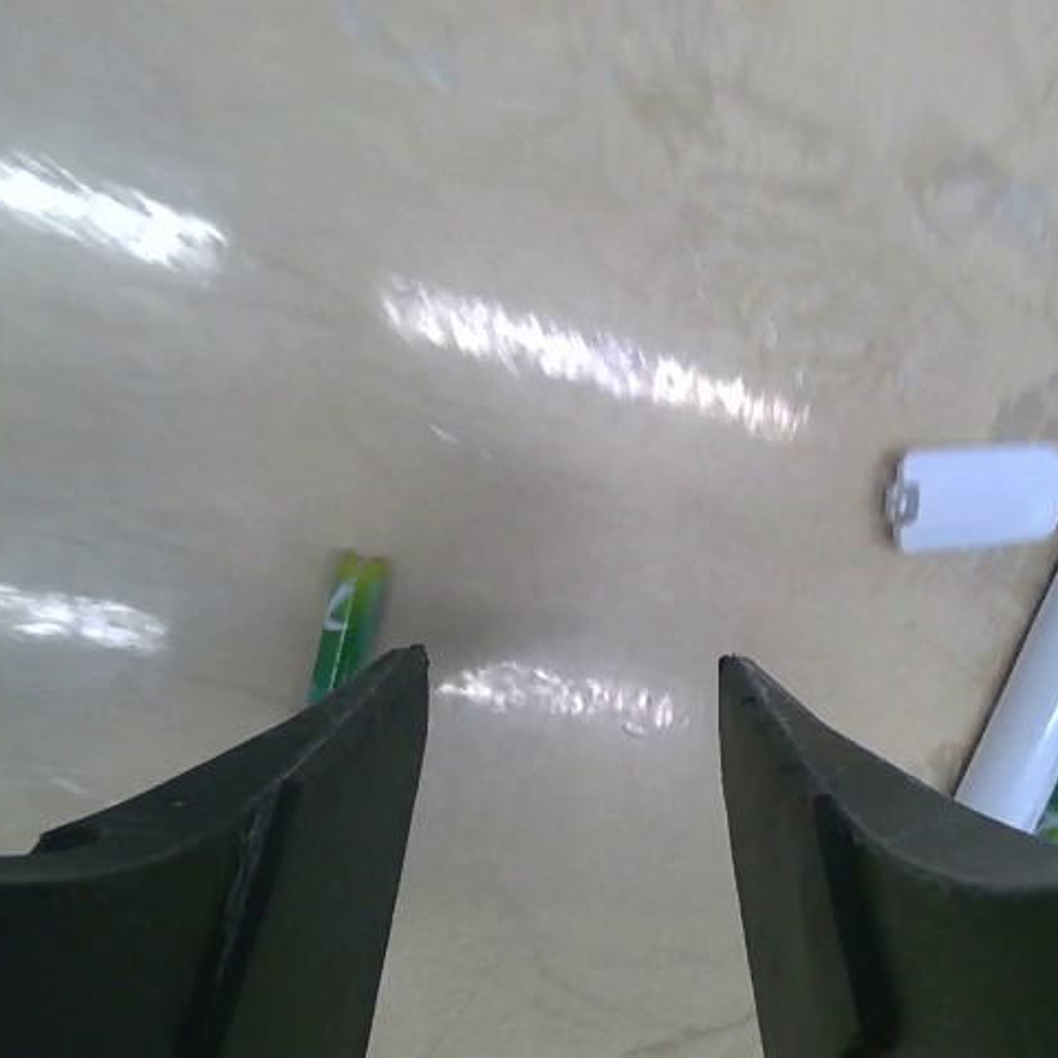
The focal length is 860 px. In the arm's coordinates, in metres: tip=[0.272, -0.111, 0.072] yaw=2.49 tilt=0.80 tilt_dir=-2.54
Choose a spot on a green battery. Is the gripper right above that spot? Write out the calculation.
Green battery: pixel (362, 589)
Going straight down, the gripper lands at: (507, 619)
Gap right in the picture ≈ -0.032 m
Gap up in the picture ≈ 0.009 m
Picture right, in the arm's axes = (cos(yaw), sin(yaw)) = (cos(2.49), sin(2.49)) = (-0.795, 0.606)
Picture up, in the arm's axes = (-sin(yaw), cos(yaw)) = (-0.606, -0.795)
Move = gap right * picture right + gap up * picture up = -0.032 * (-0.795, 0.606) + 0.009 * (-0.606, -0.795) = (0.020, -0.027) m
New position = tip + move = (0.272, -0.111) + (0.020, -0.027) = (0.292, -0.138) m
Length of the move = sqrt(0.020^2 + (-0.027)^2) = 0.034 m
Lined up (within 0.02 m)? 0.034 >= 0.02, so no
